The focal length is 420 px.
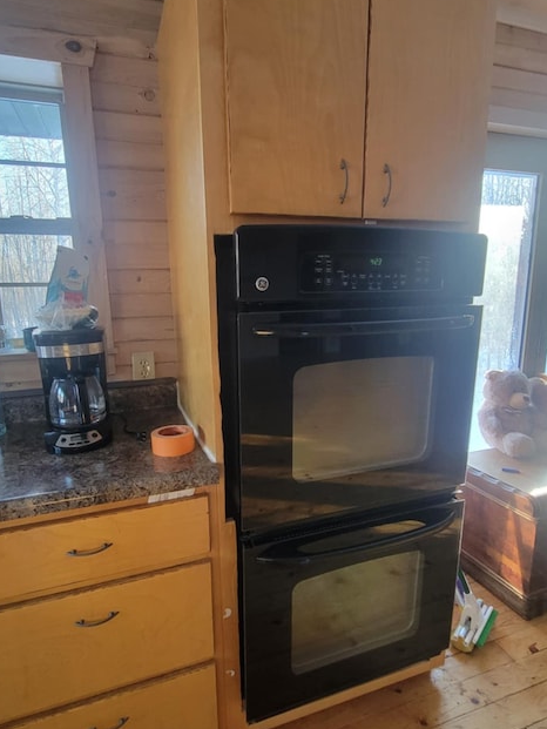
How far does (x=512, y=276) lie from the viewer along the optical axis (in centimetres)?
223

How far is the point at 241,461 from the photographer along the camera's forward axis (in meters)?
0.94

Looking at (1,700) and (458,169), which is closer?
(1,700)

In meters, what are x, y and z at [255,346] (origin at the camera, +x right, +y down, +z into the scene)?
(-0.04, -0.04, 0.89)

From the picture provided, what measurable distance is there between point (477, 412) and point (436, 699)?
4.18ft

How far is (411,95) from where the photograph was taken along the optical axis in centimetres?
103

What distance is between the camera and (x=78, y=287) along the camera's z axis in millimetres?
1274

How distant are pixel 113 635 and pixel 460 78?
1.59 meters

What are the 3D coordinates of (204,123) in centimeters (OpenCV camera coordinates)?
(-14, -50, 86)

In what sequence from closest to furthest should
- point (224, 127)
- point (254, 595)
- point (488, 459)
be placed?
point (224, 127) < point (254, 595) < point (488, 459)

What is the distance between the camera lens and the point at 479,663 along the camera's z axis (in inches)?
59.8

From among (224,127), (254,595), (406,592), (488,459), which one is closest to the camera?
(224,127)

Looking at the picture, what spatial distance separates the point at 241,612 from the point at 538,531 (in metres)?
1.25

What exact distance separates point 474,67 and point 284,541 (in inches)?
50.2

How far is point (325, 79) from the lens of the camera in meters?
0.94

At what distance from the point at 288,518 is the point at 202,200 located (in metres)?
0.77

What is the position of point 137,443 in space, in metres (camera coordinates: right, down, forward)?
(-0.39, 0.23, 1.16)

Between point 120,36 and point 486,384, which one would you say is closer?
point 120,36

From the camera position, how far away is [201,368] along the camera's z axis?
1036 millimetres

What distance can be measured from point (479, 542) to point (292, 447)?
1425 millimetres

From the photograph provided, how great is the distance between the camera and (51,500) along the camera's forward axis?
847 millimetres

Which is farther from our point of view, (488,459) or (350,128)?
(488,459)

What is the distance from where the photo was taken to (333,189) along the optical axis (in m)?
0.98
